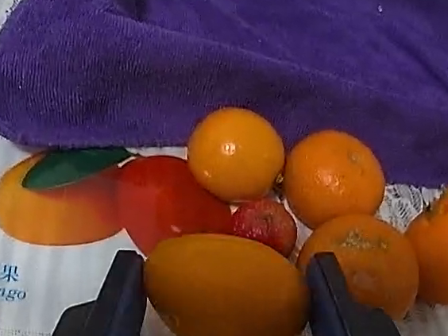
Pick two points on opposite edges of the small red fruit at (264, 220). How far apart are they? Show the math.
Real span ≈ 2.2 cm
Opposite edges: (237, 209), (297, 235)
Apparent span = √((297 − 237)² + (235 − 209)²) = 65 px
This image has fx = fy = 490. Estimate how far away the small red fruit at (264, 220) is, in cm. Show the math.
Depth = focal length × real span ÷ apparent span = 490 × 2.2 ÷ 65 = 16.6 cm
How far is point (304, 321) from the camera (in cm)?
10.9
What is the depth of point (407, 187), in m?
0.220
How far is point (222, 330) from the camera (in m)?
0.104
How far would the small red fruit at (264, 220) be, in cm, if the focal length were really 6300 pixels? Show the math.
Depth = focal length × real span ÷ apparent span = 6300 × 2.2 ÷ 65 = 213.2 cm
